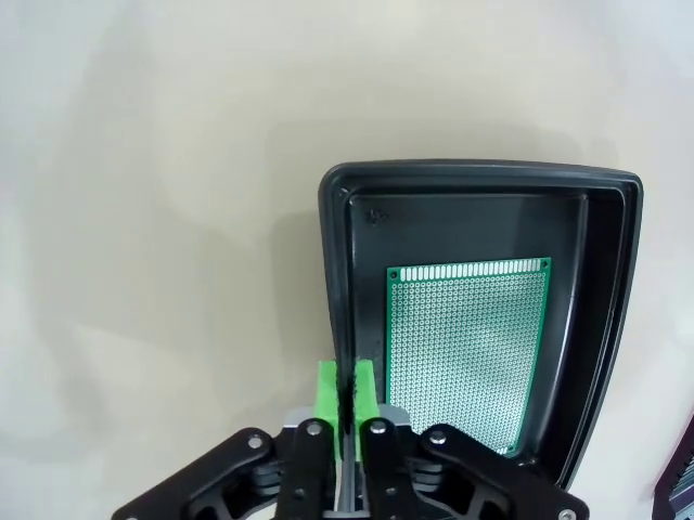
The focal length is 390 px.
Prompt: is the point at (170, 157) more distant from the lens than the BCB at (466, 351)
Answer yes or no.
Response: no

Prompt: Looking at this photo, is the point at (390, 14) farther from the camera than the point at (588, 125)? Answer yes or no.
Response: no

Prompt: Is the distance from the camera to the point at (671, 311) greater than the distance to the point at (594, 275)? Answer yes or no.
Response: yes

